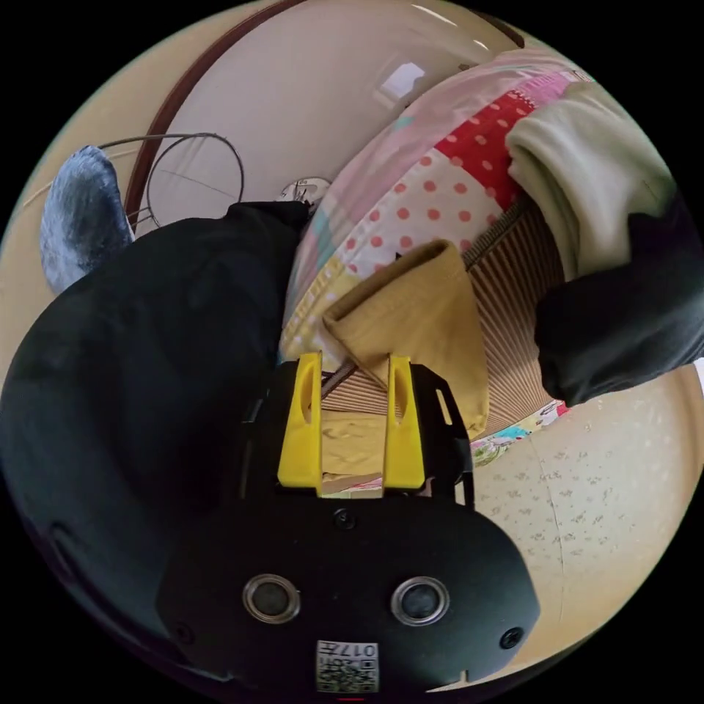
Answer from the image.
Need depth of the spot at <515, 464> from the camera. (Unit: centimeters) Just the number.
Answer: 114.7
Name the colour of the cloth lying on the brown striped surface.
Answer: Mustard yellow.
How far does the spot at <445, 237> lie from the point of view of this shot? (Unit: centimeters) Just the number.
Answer: 15.2
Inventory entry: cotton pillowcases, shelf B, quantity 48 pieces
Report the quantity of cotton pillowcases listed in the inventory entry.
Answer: The entry lists 48 pieces.
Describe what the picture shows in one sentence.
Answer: A fisheye view from a black gripper with yellow fingers shows a patchwork cover, a mustard-coloured cloth, a brown striped surface and several dark and pale fabric items in a room.
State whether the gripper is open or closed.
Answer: It is open.
How far away from the viewer does the spot at <512, 250> sit? (Unit: centimeters) Just the number.
Answer: 13.7
What's the camera depth reading for the patchwork quilt seen at <410, 191>? (Unit: centimeters) Just the number.
Answer: 14.0
